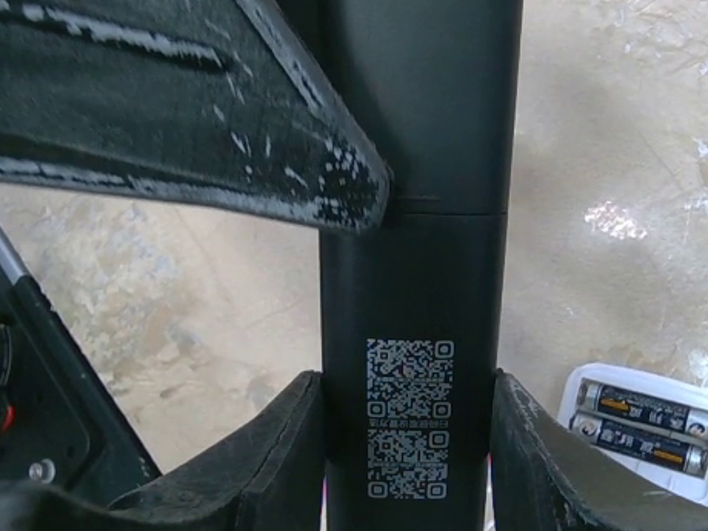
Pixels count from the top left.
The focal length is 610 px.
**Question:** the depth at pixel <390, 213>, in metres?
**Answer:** approx. 0.121 metres

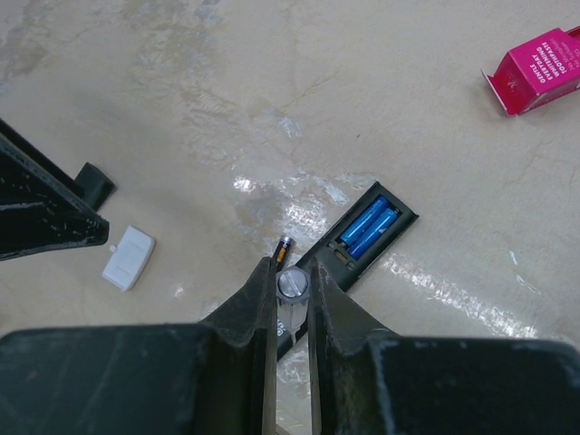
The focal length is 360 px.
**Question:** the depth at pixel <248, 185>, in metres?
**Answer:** approx. 0.294 metres

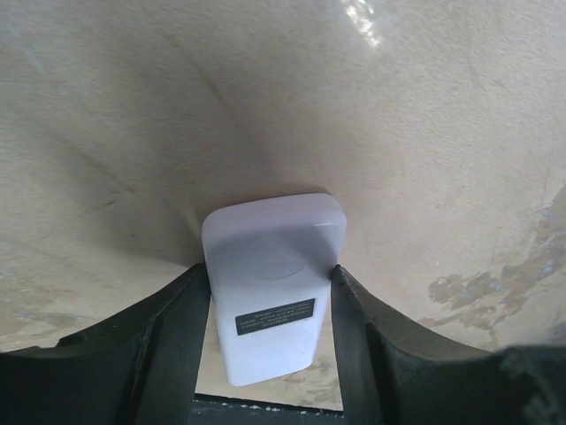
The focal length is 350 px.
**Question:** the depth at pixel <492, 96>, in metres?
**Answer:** approx. 0.120 metres

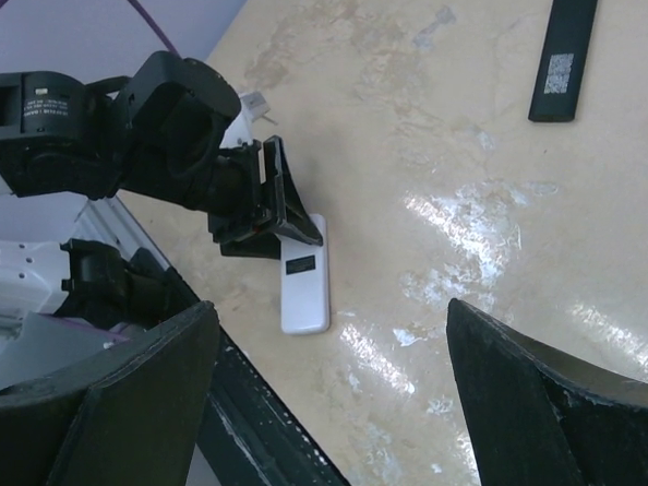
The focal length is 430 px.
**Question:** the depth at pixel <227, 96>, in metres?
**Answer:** approx. 0.330 metres

